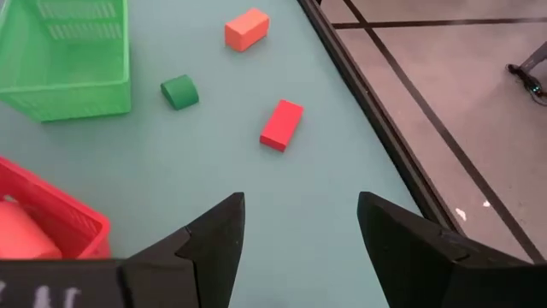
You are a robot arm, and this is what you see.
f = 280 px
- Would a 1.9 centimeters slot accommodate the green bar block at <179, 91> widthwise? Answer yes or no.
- no
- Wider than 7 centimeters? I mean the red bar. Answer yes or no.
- no
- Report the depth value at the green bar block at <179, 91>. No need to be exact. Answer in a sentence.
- Judging by eye, the green bar block at <179, 91> is 30 centimeters from the camera.
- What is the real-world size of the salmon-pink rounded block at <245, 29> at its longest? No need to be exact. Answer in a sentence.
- From one end to the other, the salmon-pink rounded block at <245, 29> is roughly 7 centimeters.
